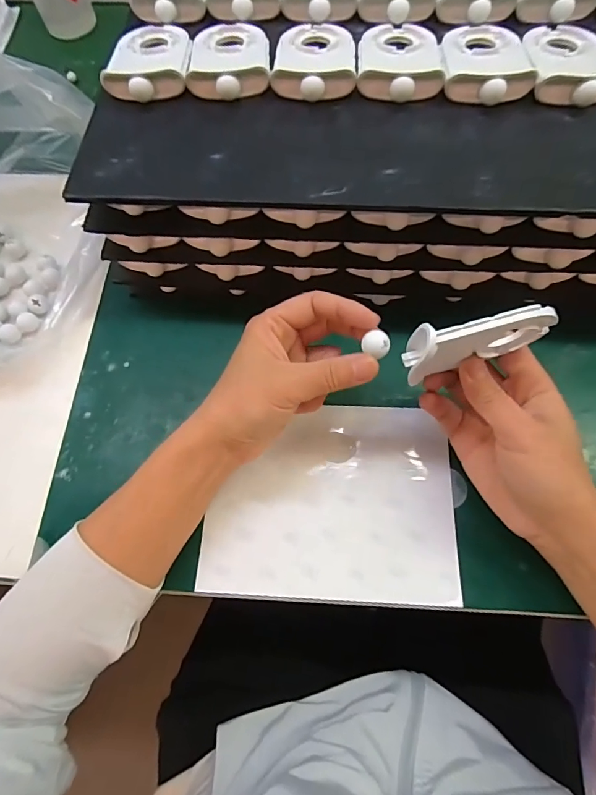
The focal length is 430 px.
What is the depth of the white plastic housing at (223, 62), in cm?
31.7
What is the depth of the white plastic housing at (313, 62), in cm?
31.1
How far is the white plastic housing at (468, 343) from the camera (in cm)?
24.5
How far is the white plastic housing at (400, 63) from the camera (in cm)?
30.7
